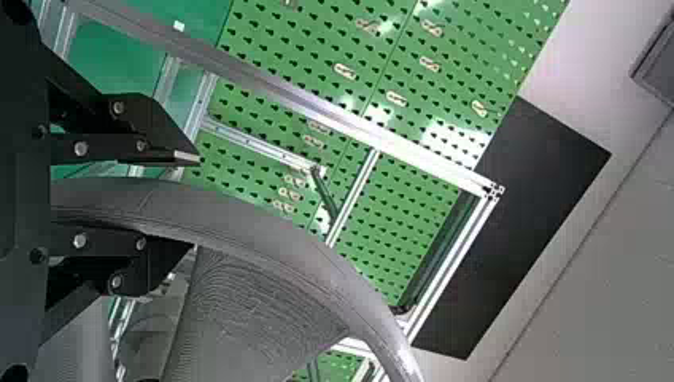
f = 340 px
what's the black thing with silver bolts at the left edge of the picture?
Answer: the robot's gripper
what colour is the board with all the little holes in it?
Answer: green
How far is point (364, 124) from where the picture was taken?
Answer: 32.3 cm.
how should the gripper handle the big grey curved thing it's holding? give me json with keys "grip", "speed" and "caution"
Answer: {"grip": "firm but not crushing, on the rim", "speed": "slow", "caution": "keep it from bumping the metal frame"}
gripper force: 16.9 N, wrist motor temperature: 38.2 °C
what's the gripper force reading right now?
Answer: the gripper force is 16.9 N.
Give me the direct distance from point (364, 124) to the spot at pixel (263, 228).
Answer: 21.5 cm.
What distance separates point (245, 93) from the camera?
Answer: 108.0 cm.
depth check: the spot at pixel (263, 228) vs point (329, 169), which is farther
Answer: Point (329, 169).
